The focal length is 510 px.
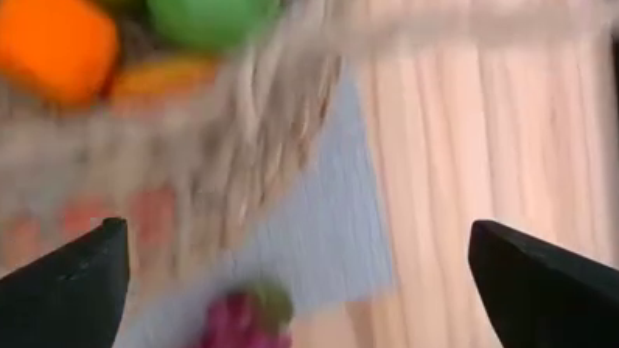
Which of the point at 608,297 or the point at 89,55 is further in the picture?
the point at 89,55

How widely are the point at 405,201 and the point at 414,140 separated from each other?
48 millimetres

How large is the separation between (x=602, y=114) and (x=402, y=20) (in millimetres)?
205

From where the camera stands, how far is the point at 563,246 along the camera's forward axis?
452 millimetres

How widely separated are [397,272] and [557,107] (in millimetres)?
199

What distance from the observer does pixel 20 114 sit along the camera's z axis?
295mm

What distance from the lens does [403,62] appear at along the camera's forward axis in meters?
0.40

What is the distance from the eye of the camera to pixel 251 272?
0.37 metres

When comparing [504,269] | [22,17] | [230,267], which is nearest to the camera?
[504,269]

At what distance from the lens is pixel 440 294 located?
418 mm

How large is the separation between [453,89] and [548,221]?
0.14m

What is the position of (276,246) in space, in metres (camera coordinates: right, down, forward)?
(-0.026, 0.053, 0.375)

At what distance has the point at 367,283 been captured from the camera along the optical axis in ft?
1.31

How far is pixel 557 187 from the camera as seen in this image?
17.63 inches

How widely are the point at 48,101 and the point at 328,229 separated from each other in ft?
0.70

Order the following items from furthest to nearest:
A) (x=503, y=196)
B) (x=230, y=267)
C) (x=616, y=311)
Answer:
1. (x=503, y=196)
2. (x=230, y=267)
3. (x=616, y=311)

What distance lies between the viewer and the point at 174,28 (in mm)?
271

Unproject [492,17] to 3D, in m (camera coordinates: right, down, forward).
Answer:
(0.149, -0.129, 0.423)

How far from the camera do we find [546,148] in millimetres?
443

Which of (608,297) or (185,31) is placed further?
(185,31)

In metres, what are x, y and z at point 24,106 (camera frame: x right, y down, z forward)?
(-0.176, -0.042, 0.293)

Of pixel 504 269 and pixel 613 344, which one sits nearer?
pixel 613 344

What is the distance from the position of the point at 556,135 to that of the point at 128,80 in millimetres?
357
